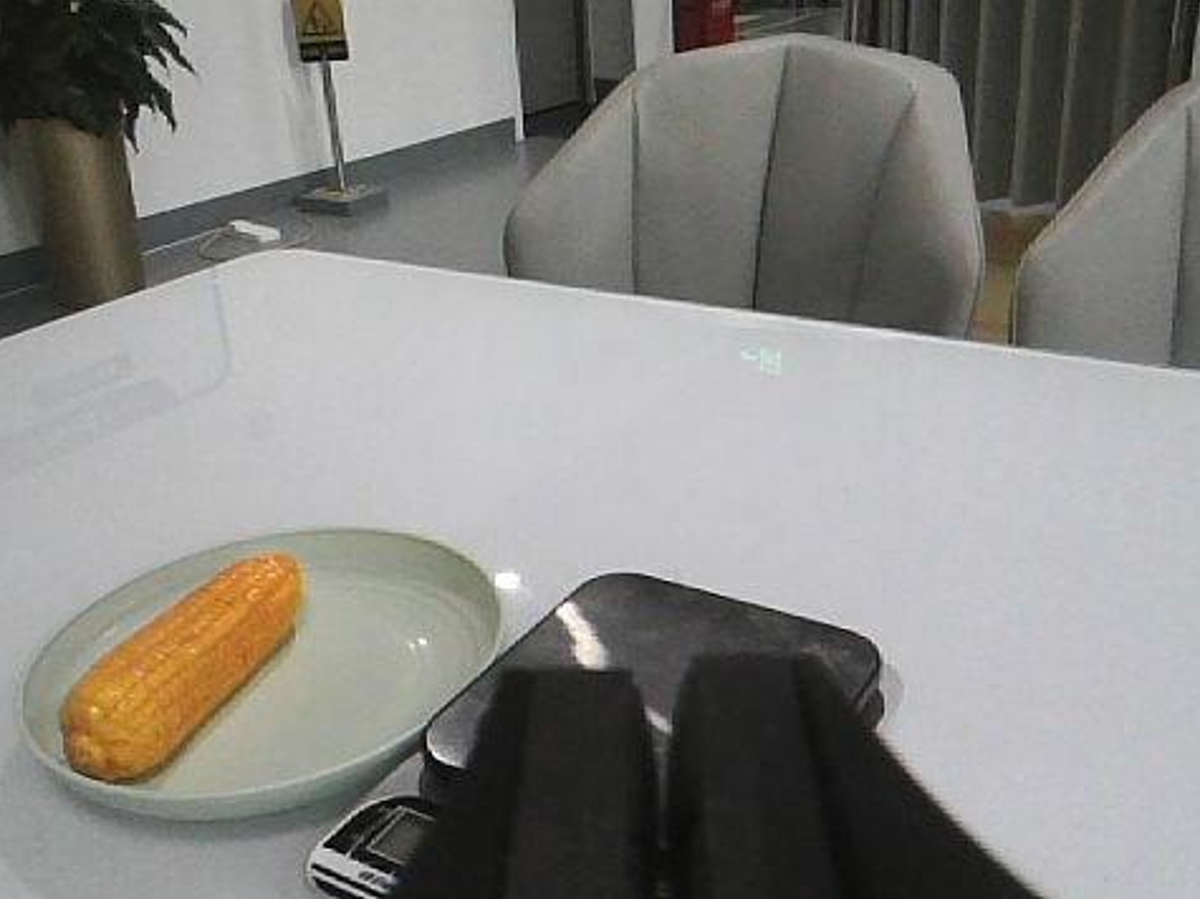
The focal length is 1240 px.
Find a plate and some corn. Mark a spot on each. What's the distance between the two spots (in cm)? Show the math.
Plate: pixel (400, 612), depth ≈ 58.0 cm
Corn: pixel (130, 713), depth ≈ 47.0 cm
Gap in the image plane ≈ 8.3 cm
Depth gap = 58.0 - 47.0 = 11.0 cm
Total distance = sqrt(gap in the image plane^2 + depth gap^2) = sqrt(8.3^2 + 11.0^2) = 13.8 cm
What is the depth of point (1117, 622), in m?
0.566
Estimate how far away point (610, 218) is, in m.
1.294
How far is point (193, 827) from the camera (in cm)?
46.5
